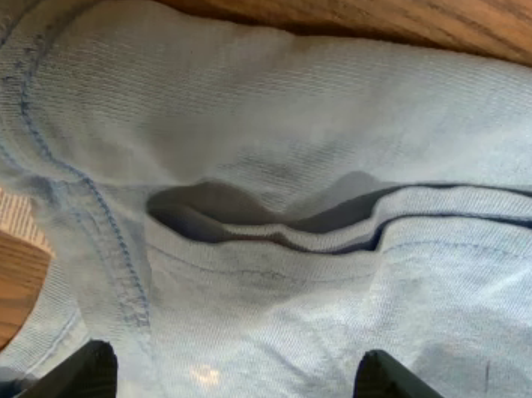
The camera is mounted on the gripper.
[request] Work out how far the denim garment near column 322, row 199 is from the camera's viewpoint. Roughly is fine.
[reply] 5 inches
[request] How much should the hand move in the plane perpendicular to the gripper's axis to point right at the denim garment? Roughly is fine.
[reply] 1 inch to the right and 1 inch up
